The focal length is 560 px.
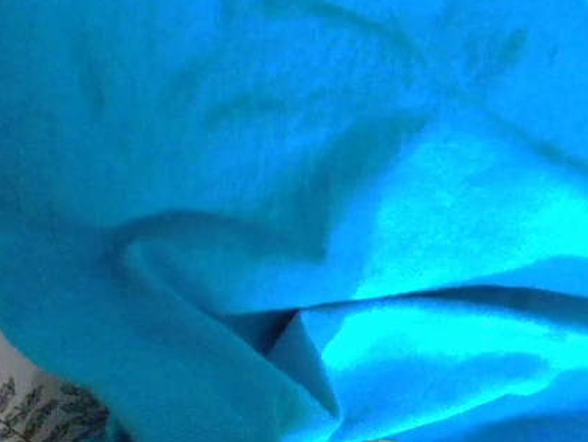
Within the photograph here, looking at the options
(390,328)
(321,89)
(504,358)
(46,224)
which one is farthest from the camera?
(504,358)

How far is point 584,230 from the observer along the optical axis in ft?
0.61

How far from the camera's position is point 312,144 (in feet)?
0.44

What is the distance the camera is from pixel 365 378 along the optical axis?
155 mm

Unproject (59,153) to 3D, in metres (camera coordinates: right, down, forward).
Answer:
(-0.043, -0.012, 0.100)

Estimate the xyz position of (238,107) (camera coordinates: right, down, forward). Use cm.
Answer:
(-1.2, -2.4, 12.2)

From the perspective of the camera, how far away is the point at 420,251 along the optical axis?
0.15 meters

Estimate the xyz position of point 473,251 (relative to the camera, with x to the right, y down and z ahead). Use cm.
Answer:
(5.0, 0.9, 15.9)

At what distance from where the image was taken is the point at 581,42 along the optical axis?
18.8 cm

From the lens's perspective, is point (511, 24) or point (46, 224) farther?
point (511, 24)

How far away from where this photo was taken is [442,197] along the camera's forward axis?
150 mm

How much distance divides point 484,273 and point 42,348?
0.12m

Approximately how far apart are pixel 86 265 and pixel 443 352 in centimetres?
11.3

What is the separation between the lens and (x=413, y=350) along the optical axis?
0.535ft

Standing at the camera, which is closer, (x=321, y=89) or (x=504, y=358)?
(x=321, y=89)

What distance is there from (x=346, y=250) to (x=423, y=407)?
6.1 cm

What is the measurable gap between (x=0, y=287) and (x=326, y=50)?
0.284ft

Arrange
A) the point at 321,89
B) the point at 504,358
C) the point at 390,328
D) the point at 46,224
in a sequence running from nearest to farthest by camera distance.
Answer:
1. the point at 46,224
2. the point at 321,89
3. the point at 390,328
4. the point at 504,358

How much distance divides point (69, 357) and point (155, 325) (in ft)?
0.06

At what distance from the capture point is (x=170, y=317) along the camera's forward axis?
0.11 meters

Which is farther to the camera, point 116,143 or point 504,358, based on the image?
point 504,358

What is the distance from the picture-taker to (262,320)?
0.428 ft
